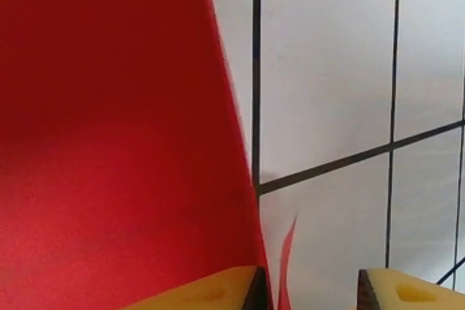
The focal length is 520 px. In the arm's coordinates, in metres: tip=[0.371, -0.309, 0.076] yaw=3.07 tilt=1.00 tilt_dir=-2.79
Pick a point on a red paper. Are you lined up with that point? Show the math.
Red paper: at (60, 113)
Going straight down, the gripper lands at: (104, 222)
Offset right in the picture: about -0.011 m
Offset up in the picture: about 0.029 m
Picture right, in the arm's axes = (cos(yaw), sin(yaw)) = (cos(3.07), sin(3.07)) = (-0.997, 0.072)
Picture up, in the arm's axes = (-sin(yaw), cos(yaw)) = (-0.072, -0.997)
Move = offset right * picture right + offset up * picture up = -0.011 * (-0.997, 0.072) + 0.029 * (-0.072, -0.997) = (0.009, -0.030) m
Goal = tip + move = (0.371, -0.309) + (0.009, -0.030) = (0.380, -0.339) m
Length of the move = sqrt(0.009^2 + (-0.030)^2) = 0.031 m
Lined up (within 0.02 m)? 0.031 >= 0.02, so no
